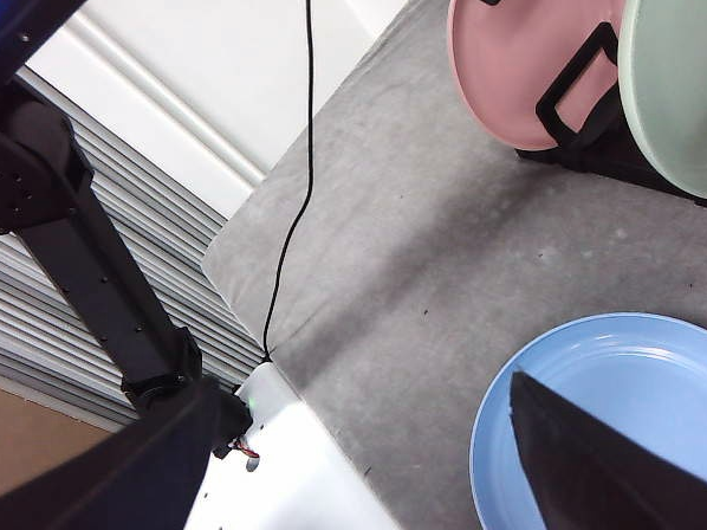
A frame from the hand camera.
Check which of the spot at (104,40) and the spot at (238,461) is farther from the camera.
The spot at (104,40) is further.
Check which of the spot at (271,389) and the spot at (547,413) is farther from the camera.
The spot at (271,389) is further.
Check which of the spot at (588,506) and the spot at (571,8) is farther from the camera.
The spot at (571,8) is further.
Depth to the spot at (322,508), please.
About 485 millimeters.
What's the spatial distance between the spot at (571,8) and the spot at (588,506)?
It comes to 516 millimeters.
Please compute the straight-line distance between the spot at (322,508) and the spot at (547,413).
Just about 435 millimeters.
Determine the distance from the spot at (271,389) to the spot at (104,40).
Roughly 1101 millimeters in a straight line.
